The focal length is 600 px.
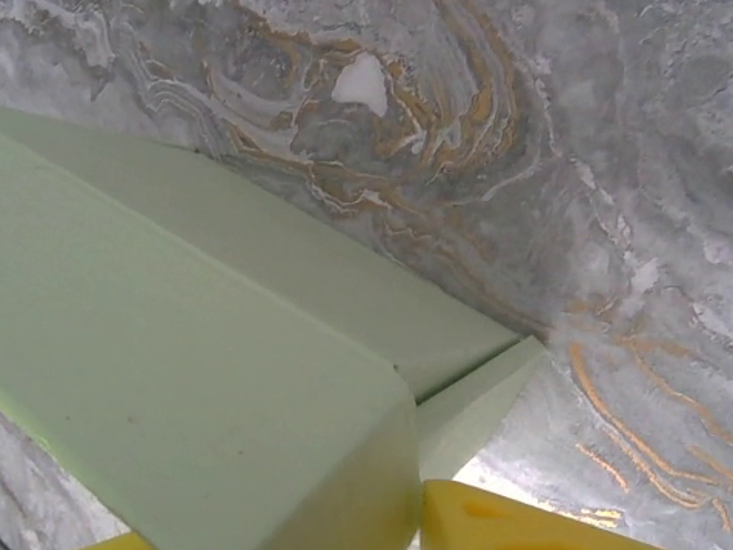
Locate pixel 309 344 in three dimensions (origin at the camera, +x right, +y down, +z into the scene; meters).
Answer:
(-0.008, 0.010, 0.084)

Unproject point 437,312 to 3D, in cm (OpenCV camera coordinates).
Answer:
(1.7, 0.9, 14.9)

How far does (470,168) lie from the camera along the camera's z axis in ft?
0.603

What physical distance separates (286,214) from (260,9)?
0.083 meters

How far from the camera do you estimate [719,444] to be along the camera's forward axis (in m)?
0.158

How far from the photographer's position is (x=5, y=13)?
0.285 meters

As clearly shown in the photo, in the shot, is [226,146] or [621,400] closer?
[621,400]

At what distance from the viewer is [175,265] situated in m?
0.095

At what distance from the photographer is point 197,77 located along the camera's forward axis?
0.232 metres

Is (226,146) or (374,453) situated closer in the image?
(374,453)

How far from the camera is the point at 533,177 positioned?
17.5 centimetres

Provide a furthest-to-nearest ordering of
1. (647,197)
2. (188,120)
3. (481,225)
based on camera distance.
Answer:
(188,120)
(481,225)
(647,197)

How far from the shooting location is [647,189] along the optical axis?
162 millimetres

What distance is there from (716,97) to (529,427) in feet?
0.337

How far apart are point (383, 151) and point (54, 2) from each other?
0.601 feet

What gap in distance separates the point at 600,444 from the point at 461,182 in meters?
0.087

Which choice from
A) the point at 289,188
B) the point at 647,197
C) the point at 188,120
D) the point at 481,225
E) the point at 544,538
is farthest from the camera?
the point at 188,120

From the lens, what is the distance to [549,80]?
0.562 ft

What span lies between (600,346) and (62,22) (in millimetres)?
262

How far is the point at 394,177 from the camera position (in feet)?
0.643

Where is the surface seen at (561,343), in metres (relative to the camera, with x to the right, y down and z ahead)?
(0.056, 0.020, 0.175)

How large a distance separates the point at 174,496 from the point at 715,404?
0.146 m

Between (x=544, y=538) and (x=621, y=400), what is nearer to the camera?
(x=544, y=538)
